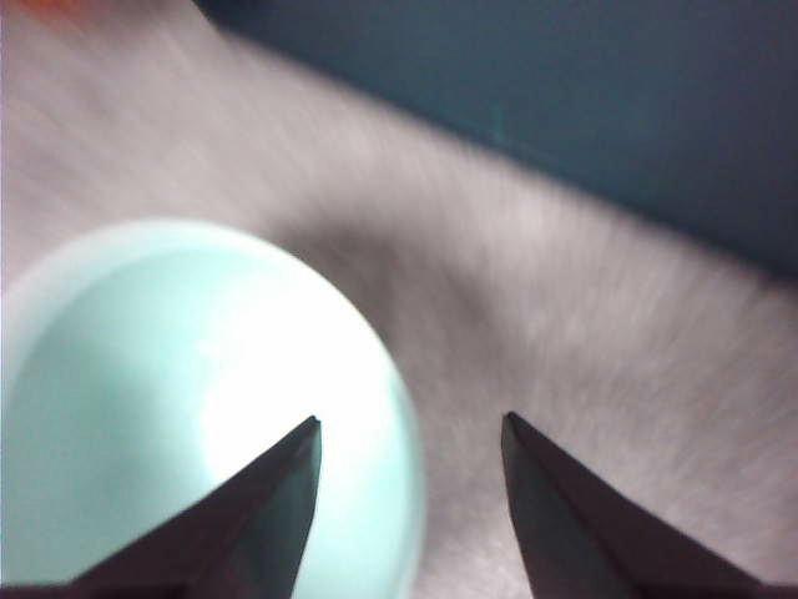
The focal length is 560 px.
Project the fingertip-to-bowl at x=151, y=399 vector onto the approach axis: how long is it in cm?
5
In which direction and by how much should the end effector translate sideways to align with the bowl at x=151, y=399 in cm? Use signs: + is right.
-8
